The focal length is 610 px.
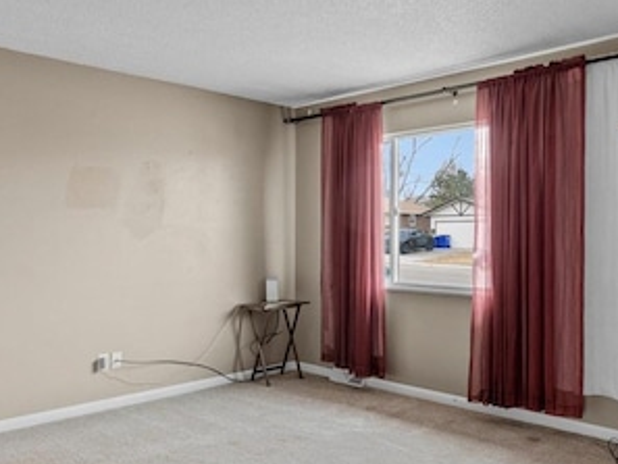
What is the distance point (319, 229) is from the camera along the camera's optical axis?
18.2ft

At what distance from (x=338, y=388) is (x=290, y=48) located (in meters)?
2.69

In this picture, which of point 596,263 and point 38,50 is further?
point 38,50

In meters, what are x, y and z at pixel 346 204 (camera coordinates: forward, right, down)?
(5.10, 0.33, -0.22)

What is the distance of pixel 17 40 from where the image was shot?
157 inches

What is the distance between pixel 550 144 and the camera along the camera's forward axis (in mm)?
3753

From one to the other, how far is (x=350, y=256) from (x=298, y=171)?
3.69 ft

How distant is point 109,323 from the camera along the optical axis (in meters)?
4.60

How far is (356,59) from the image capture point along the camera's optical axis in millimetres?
4189

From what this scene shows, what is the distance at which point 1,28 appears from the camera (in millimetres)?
3768

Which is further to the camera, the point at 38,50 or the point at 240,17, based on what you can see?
the point at 38,50

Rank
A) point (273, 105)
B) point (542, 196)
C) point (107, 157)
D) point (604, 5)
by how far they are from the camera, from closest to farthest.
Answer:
point (604, 5) → point (542, 196) → point (107, 157) → point (273, 105)

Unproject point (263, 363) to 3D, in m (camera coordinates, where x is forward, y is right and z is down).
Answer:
(5.45, -0.39, 1.18)

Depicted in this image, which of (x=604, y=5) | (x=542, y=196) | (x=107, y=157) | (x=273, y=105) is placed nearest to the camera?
(x=604, y=5)

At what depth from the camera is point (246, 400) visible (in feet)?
15.3

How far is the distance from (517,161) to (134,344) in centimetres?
310

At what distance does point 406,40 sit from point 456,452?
2505 mm

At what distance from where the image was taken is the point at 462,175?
4559 mm

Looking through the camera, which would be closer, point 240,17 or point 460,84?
point 240,17

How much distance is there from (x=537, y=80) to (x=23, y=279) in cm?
363

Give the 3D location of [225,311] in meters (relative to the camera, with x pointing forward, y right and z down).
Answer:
(5.30, -0.69, 0.69)

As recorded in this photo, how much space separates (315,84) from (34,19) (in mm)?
2058

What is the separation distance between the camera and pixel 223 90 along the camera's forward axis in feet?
17.1
